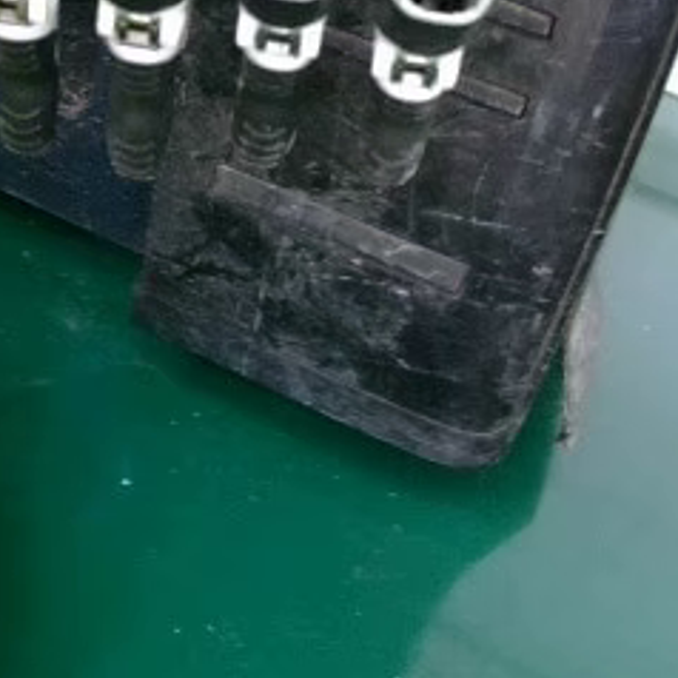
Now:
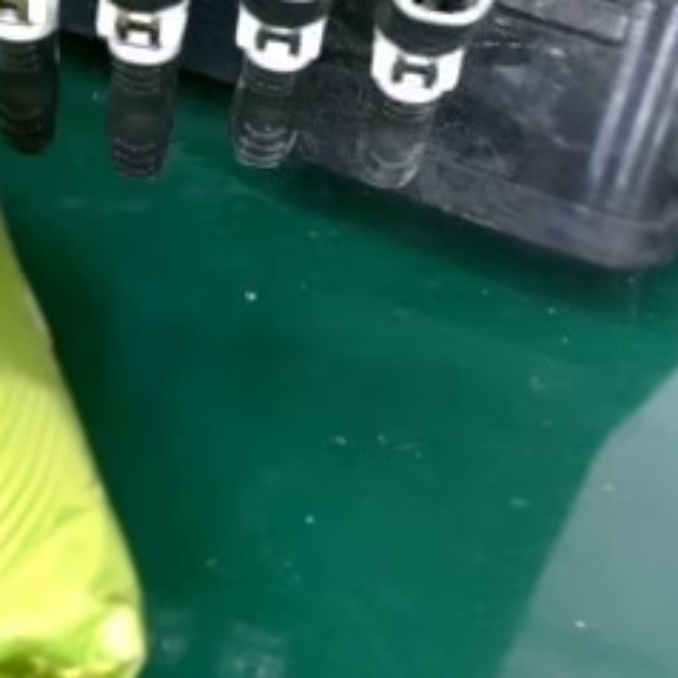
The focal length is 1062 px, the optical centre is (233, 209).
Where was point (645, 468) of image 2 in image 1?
[435, 660]
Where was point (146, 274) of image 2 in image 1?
[37, 458]
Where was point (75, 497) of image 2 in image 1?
out of view
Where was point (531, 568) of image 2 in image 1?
out of view
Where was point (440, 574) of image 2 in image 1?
out of view
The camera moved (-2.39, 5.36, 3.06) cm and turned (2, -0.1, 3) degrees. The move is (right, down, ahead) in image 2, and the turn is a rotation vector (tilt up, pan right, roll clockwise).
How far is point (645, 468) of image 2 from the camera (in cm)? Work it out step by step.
Match in image 1: (435, 660)
Lens distortion: too large to triangulate
Estimated depth: about 17.3 cm
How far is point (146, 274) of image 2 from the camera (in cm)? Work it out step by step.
Match in image 1: (37, 458)
Lens distortion: small
Without the rotation = (37, 458) rotated by (-2, 0.1, -3) degrees = (52, 507)
Shift in y = 507 - 274 = 233 px
Pixels from centre = 507 - 209 = 298 px
Depth = (focal length * move down - pixels from centre * move ahead) / shift = (1062 * 5.36 - 298 * 3.06) / 233 = (5692.32 - 911.88) / 233 = 4780.44 / 233 = 20.5 cm
